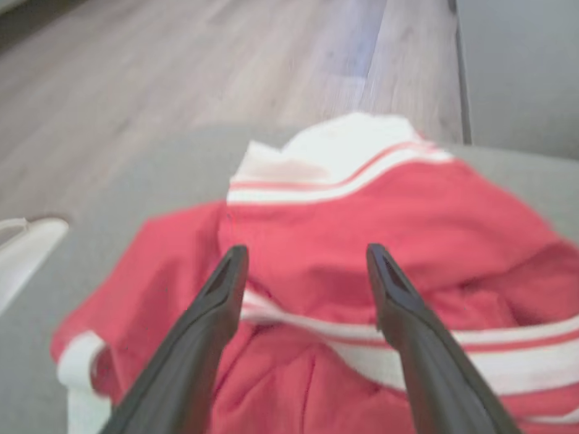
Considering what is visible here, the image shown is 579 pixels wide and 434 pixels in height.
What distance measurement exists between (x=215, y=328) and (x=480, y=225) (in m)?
0.134

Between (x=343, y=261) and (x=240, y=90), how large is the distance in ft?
3.603

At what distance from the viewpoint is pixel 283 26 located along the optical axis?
144.6 cm

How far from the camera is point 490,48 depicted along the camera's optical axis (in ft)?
2.227

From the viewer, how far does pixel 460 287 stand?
134 millimetres

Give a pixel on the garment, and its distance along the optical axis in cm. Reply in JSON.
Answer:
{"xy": [405, 241], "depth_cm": 14.7}

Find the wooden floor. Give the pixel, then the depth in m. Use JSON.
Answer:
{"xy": [157, 73], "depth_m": 1.238}

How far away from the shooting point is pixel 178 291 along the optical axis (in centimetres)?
15.5

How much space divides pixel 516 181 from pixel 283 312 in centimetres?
20.9

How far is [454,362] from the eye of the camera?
0.201 feet

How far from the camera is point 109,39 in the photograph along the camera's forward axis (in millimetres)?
1494

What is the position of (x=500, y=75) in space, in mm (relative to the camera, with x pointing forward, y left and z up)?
(575, -418, 283)

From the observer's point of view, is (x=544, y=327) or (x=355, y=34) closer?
(x=544, y=327)

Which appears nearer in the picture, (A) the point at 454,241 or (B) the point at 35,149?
(A) the point at 454,241

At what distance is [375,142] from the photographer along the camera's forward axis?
196 millimetres

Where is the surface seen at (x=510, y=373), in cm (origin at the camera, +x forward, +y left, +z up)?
(10.8, -8.6, -6.1)

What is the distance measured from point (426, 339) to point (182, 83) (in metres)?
1.303

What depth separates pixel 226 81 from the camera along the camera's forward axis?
1.159m

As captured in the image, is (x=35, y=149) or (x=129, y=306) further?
(x=35, y=149)
